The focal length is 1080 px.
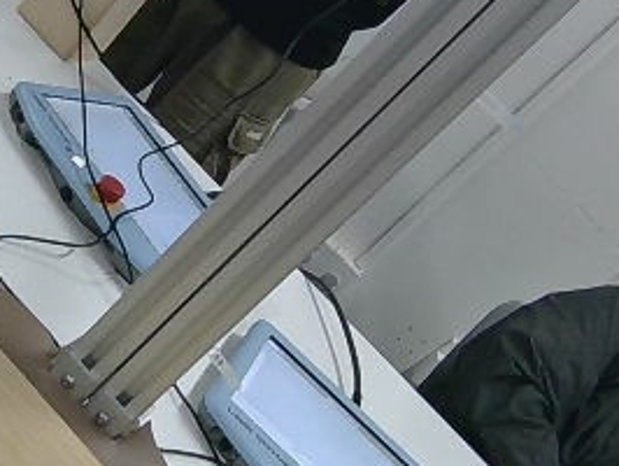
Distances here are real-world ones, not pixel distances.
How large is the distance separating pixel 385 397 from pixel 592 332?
0.379 metres

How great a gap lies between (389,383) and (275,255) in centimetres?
73.4

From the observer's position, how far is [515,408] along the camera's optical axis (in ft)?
4.791

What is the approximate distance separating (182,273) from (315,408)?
1.583 ft

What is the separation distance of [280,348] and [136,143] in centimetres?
29.9

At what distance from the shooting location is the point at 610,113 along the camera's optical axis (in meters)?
2.455

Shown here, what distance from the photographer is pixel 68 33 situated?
1.305m

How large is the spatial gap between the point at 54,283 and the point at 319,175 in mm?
430

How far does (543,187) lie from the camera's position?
99.42 inches

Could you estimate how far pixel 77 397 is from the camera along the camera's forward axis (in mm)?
670

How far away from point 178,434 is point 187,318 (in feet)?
1.030

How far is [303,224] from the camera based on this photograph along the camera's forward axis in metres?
0.614

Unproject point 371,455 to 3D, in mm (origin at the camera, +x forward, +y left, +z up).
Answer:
(1104, -62, -226)

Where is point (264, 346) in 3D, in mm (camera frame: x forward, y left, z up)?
(1101, 47, -116)

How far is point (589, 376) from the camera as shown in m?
1.502

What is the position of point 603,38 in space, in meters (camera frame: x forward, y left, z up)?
(2.426, -0.634, 0.422)

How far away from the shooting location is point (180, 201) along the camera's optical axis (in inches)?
46.91

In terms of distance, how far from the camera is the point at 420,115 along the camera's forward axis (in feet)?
1.922
